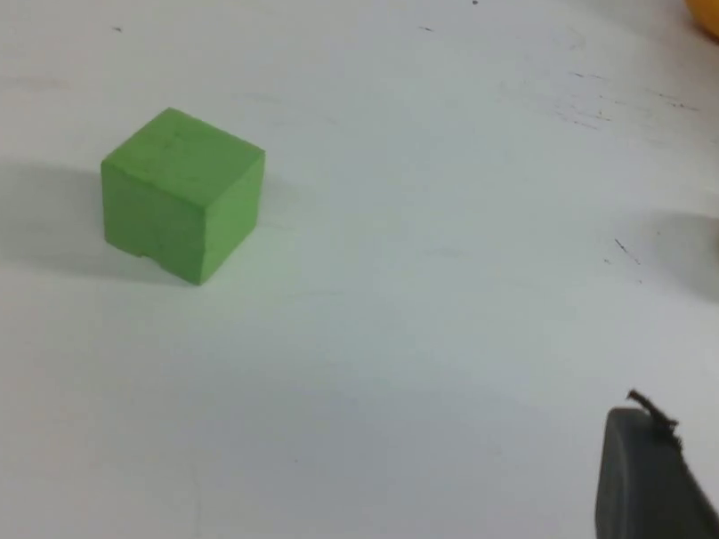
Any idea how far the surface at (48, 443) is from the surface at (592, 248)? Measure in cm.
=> The segment joining the surface at (48, 443) and the surface at (592, 248) has a length of 20.1cm.
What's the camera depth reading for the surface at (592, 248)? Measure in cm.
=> Along the camera's viewing axis, the surface at (592, 248) is 30.6cm out.
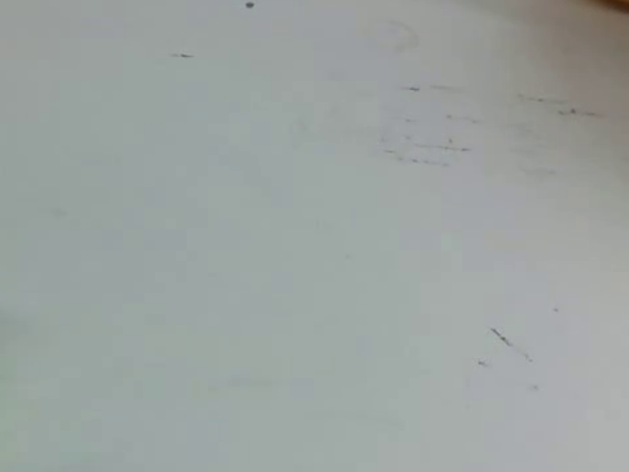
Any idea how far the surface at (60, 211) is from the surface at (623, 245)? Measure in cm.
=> The segment joining the surface at (60, 211) and the surface at (623, 245) has a length of 16.7cm.
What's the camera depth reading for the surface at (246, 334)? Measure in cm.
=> Along the camera's viewing axis, the surface at (246, 334) is 30.9cm out.
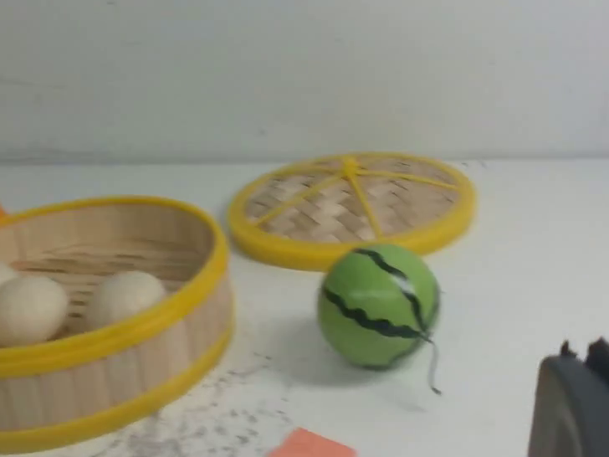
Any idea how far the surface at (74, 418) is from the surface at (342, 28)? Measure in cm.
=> The segment joining the surface at (74, 418) and the surface at (342, 28) has a length of 48.0cm.
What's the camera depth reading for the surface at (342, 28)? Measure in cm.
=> Along the camera's viewing axis, the surface at (342, 28) is 75.8cm out.
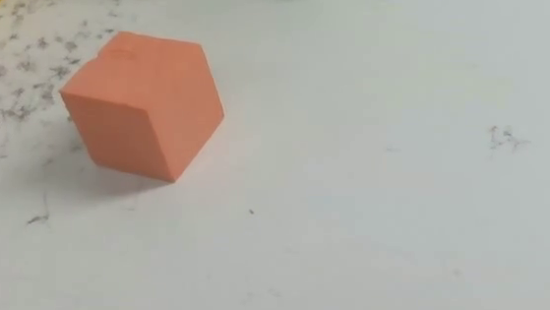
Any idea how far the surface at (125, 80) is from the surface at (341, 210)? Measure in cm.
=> The segment joining the surface at (125, 80) and the surface at (341, 210) has a length of 8.6cm.
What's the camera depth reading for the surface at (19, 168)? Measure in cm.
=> Along the camera's viewing axis, the surface at (19, 168) is 34.6cm out.
